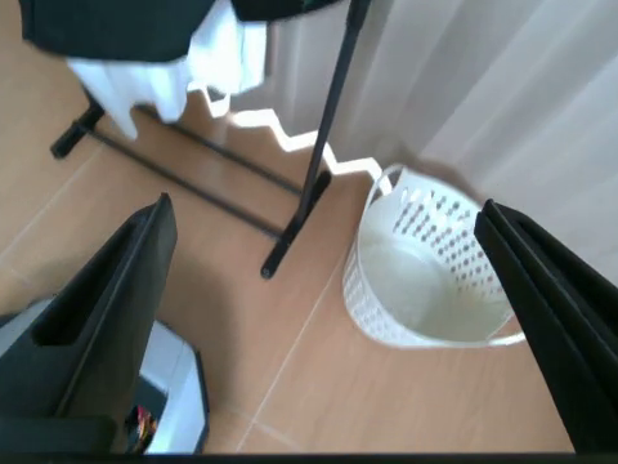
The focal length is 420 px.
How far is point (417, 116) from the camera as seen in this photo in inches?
44.27

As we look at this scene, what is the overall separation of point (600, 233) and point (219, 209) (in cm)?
108.0

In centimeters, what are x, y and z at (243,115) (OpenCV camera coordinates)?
(-22.5, -39.9, 142.2)

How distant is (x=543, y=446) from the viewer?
115.0 cm

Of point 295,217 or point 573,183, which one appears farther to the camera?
point 295,217

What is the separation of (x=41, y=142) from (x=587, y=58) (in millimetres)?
1448

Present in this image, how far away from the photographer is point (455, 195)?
3.545 ft

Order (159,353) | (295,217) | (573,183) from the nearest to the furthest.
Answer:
(159,353) < (573,183) < (295,217)

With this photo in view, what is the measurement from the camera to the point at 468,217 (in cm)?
110.3

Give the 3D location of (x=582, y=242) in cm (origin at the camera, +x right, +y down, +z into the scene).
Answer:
(78.0, 3.2, 120.0)

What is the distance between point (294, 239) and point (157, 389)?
0.58 metres

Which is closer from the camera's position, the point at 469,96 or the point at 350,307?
the point at 469,96

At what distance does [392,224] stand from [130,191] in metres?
0.80

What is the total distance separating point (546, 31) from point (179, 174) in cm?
101.8

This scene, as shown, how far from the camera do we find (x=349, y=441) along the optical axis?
107.6cm

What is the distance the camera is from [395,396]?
1.14 metres

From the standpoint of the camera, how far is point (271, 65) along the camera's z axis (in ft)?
3.74

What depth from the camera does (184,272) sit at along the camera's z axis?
117.9cm

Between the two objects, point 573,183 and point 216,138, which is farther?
point 216,138

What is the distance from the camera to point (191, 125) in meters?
1.37

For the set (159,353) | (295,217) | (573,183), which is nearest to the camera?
(159,353)

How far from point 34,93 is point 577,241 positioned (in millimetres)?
1763

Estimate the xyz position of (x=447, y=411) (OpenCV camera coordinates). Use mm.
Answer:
(381, 496, 1150)
